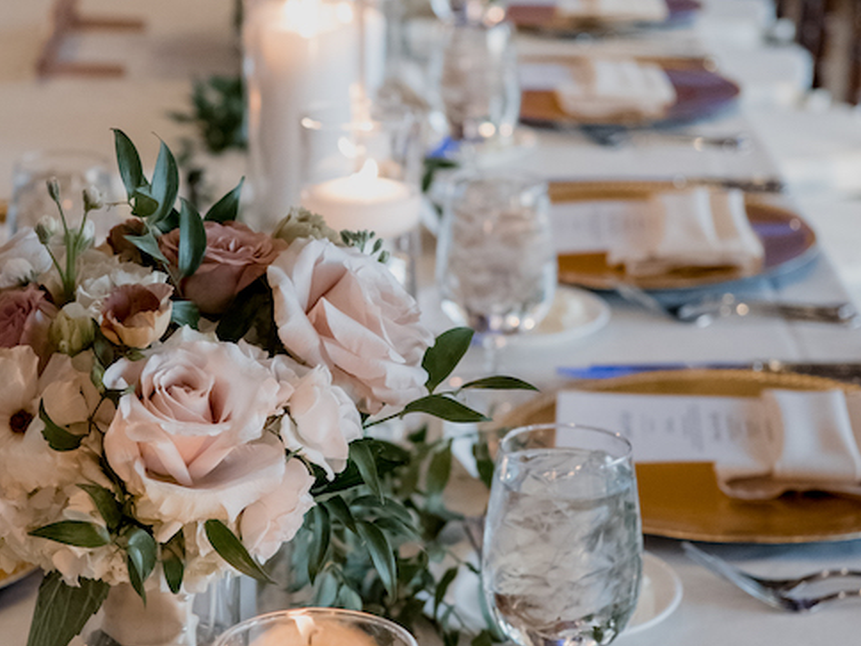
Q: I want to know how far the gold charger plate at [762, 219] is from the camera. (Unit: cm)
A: around 296 cm
